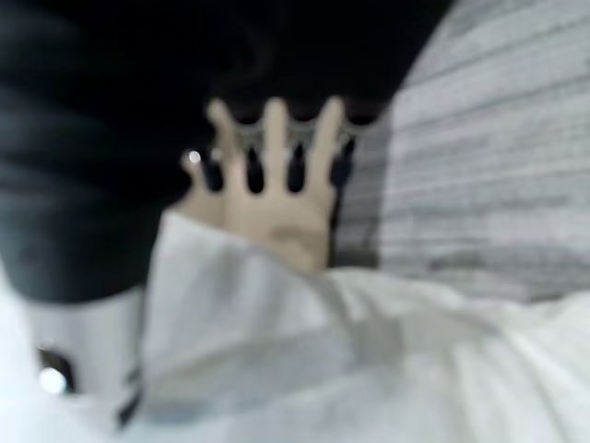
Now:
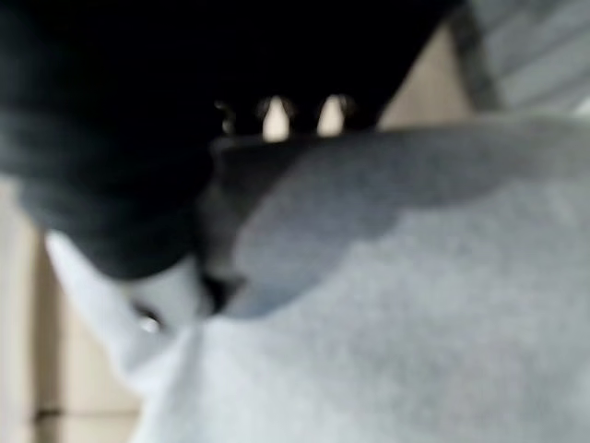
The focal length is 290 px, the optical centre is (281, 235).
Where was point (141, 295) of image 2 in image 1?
moved
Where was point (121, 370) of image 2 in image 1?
out of view
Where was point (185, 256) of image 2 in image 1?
on the gripper
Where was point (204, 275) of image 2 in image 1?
on the gripper
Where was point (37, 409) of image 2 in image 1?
out of view
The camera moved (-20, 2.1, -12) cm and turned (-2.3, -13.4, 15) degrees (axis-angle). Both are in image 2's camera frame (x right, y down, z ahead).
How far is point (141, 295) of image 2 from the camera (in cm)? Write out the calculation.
Same point in image 1: it moved, so can't triangulate
Depth: about 8.1 cm
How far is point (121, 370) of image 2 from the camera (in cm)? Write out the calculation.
Same point in image 1: out of view, so can't triangulate
Depth: about 10.3 cm
